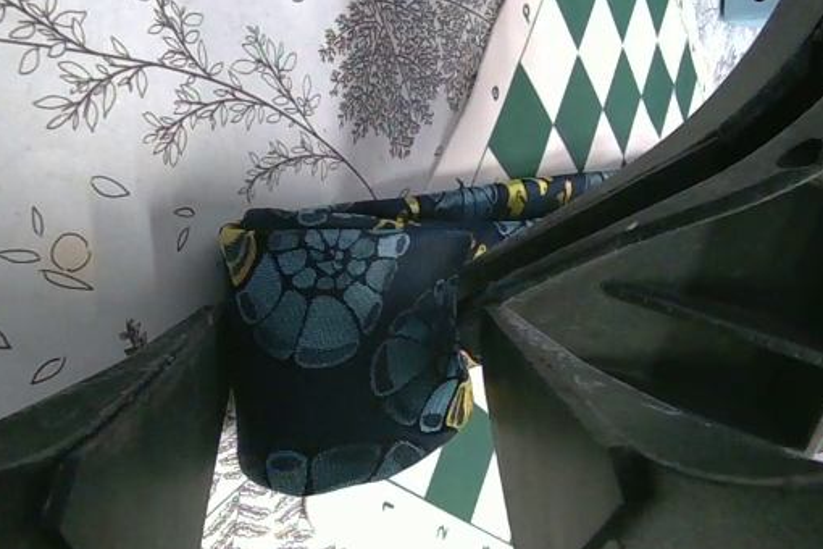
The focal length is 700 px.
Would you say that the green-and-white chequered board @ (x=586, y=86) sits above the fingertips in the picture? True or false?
true
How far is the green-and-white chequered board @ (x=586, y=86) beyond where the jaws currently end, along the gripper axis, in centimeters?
about 15.6 centimeters
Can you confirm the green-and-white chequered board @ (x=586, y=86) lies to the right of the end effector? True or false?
true
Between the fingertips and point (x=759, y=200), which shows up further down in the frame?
the fingertips
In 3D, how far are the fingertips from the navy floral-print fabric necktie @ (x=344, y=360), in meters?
about 0.021 meters
